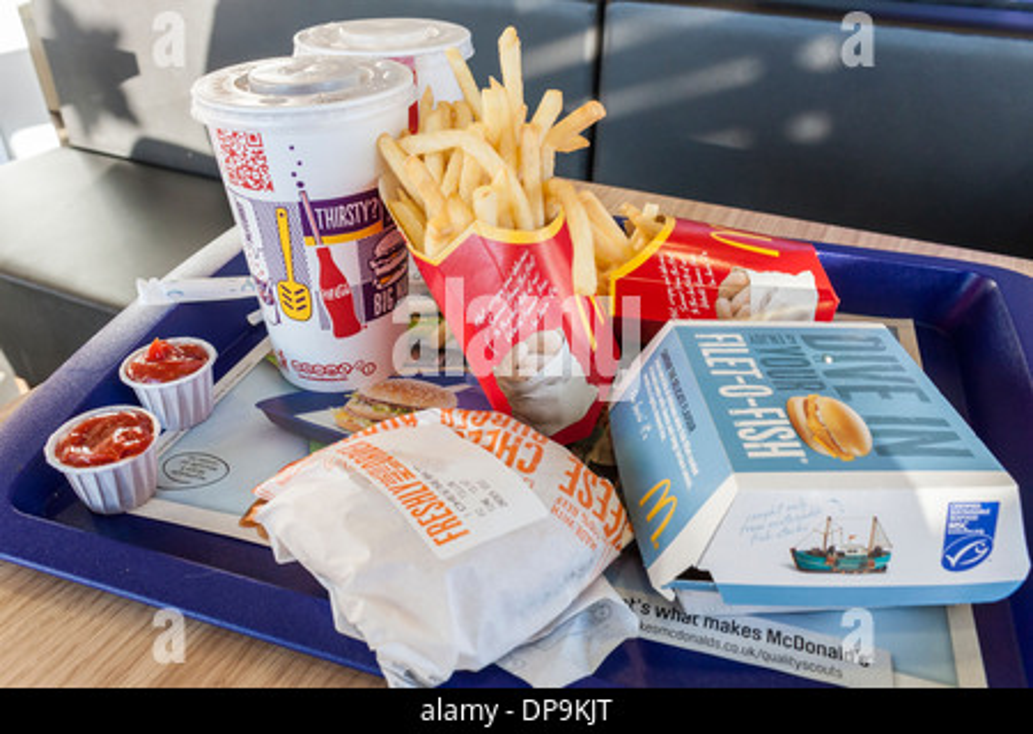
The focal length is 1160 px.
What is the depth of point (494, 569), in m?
0.402
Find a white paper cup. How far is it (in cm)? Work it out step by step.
Pixel: (315, 207)
Edge pixels: (290, 58), (347, 388)
Apparent span = √((347 - 290)² + (388 - 58)²) = 335 px
Physical span ≈ 14.2 cm
Depth = focal length × physical span / apparent span = 1160 × 14.2 / 335 = 49.2 cm
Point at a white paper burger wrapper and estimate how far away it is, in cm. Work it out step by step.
Pixel: (457, 547)
Edge pixels: (260, 487), (632, 615)
Apparent span = √((632 - 260)² + (615 - 487)²) = 393 px
Physical span ≈ 14.0 cm
Depth = focal length × physical span / apparent span = 1160 × 14.0 / 393 = 41.3 cm
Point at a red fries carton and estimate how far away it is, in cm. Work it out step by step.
Pixel: (526, 324)
Edge pixels: (467, 230), (593, 427)
Apparent span = √((593 - 467)² + (427 - 230)²) = 234 px
Physical span ≈ 9.6 cm
Depth = focal length × physical span / apparent span = 1160 × 9.6 / 234 = 47.6 cm
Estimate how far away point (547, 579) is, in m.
0.408
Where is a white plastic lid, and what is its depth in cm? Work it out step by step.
Pixel: (304, 88)
Edge pixels: (191, 92), (412, 81)
Apparent span = √((412 - 191)² + (92 - 81)²) = 221 px
Physical span ≈ 9.2 cm
Depth = focal length × physical span / apparent span = 1160 × 9.2 / 221 = 48.3 cm
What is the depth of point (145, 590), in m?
0.428
